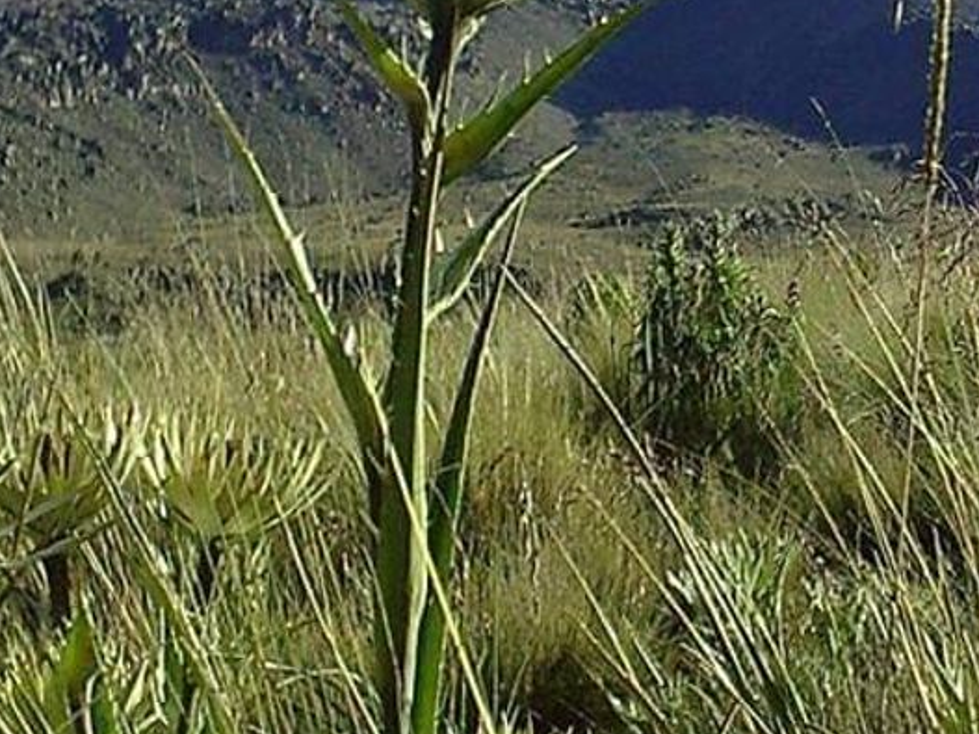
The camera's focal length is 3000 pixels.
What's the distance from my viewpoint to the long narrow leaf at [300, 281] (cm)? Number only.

139.8

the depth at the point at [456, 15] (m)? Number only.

1.441

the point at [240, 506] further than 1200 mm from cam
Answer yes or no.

Yes.

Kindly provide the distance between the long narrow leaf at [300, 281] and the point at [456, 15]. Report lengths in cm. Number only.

14.8

